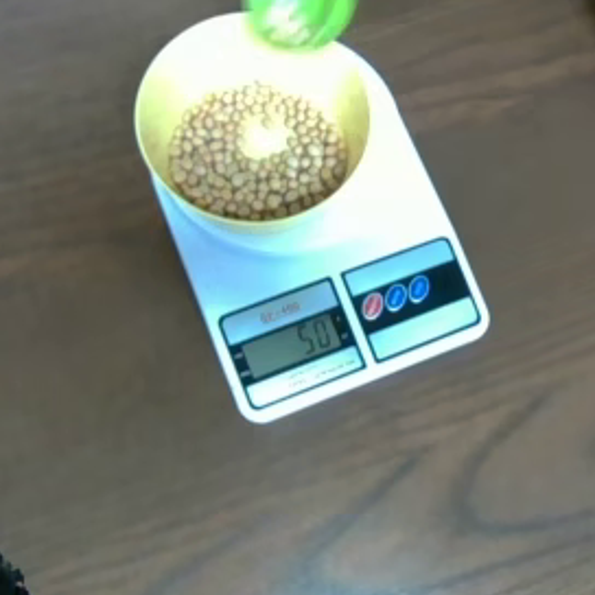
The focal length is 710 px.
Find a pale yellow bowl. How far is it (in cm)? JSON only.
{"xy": [215, 60], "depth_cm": 37.7}
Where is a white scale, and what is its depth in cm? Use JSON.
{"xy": [337, 305], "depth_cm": 39.9}
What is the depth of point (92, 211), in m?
0.42
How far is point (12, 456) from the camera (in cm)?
37.8
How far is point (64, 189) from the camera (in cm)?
42.0
